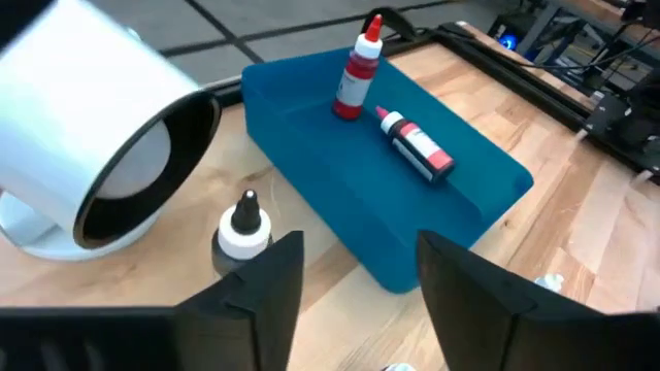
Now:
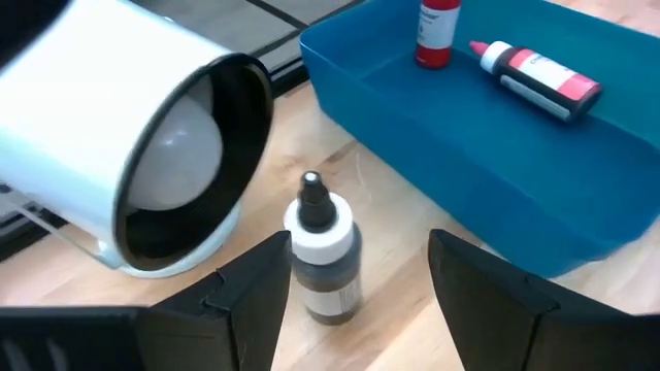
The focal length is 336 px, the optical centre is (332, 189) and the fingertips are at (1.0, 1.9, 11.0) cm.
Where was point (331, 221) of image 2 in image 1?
[256, 227]
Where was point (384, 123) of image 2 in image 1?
[300, 159]
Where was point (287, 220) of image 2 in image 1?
[222, 221]
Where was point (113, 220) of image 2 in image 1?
[83, 204]
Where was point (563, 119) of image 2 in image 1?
[429, 179]
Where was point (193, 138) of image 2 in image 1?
[152, 148]
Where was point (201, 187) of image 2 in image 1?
[144, 186]
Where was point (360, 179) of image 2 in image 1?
[272, 199]
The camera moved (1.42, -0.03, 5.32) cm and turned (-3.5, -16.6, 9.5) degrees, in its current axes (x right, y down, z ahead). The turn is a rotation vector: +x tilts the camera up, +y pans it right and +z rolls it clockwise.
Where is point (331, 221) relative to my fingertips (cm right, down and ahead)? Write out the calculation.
Same point in image 1: (256, 227)
Lens distortion: small
Corrected for the turn = (256, 227) rotated by (3.5, 16.6, -9.5) degrees = (360, 209)
Disparity in x = 360 - 331 = 29 px
Pixels from centre = 360 - 332 = 28 px
Depth = (focal length * move right - pixels from centre * move ahead) / disparity = (336 * 1.42 - 28 * 5.32) / 29 = (477.12 - 148.96) / 29 = 328.16 / 29 = 11.3 cm
Right of the camera = (x - centre x) * depth / focal length = (331 - 332) * 11.3 / 336 = 0.0 cm
Down from the camera = (y - centre y) * depth / focal length = (221 - 189) * 11.3 / 336 = 1.1 cm
Offset = (right, down, depth) - fingertips = (0.0, 1.1, 11.3) - (1.0, 1.9, 11.0) = (-1.0, -0.8, 0.3) cm
Is that point where the fingertips would close? maybe
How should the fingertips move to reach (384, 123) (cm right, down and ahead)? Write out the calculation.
Same point in image 1: (300, 159)
Lens distortion: small, but there's too little parallax to triangulate reliably
Estimated depth ~ 23.0 cm
Right of the camera = (x - centre x) * depth / focal length = (384 - 332) * 23.0 / 336 = 3.6 cm
Down from the camera = (y - centre y) * depth / focal length = (123 - 189) * 23.0 / 336 = -4.5 cm
Offset = (right, down, depth) - fingertips = (3.6, -4.5, 23.0) - (1.0, 1.9, 11.0) = (2.6, -6.4, 12.0) cm
Is that point where the fingertips would close? no
